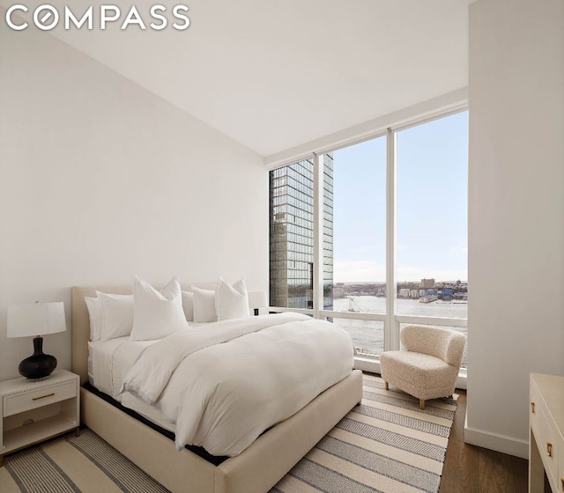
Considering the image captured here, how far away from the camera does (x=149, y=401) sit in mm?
1839

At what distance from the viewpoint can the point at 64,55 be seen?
2814mm

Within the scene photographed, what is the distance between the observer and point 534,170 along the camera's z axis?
2119 mm

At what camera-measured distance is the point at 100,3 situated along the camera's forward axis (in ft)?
7.98

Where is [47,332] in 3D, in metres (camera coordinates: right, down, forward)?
(-1.59, 0.58, 2.23)

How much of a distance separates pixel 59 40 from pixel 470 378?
418cm

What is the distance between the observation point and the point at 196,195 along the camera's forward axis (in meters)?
4.04

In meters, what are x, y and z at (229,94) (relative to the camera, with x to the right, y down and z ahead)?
(-0.57, -1.64, 3.56)

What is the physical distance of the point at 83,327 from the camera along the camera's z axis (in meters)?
2.72

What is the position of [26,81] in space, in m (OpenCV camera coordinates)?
(-2.00, -1.30, 2.59)

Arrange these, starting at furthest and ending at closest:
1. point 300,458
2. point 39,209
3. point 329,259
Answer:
point 329,259 → point 39,209 → point 300,458

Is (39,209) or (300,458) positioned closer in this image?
(300,458)

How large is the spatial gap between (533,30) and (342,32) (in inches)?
51.1

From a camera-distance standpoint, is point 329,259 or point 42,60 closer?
point 42,60

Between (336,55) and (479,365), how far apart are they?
2.74 metres

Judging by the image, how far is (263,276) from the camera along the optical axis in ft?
16.6

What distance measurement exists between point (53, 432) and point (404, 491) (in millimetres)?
2323

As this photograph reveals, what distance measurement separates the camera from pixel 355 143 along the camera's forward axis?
4320mm

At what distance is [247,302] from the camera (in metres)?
3.66

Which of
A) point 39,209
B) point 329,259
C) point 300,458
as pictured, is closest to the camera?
point 300,458

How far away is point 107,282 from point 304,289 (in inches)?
103

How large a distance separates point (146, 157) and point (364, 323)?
3.19m

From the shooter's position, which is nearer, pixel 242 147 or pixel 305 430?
pixel 305 430
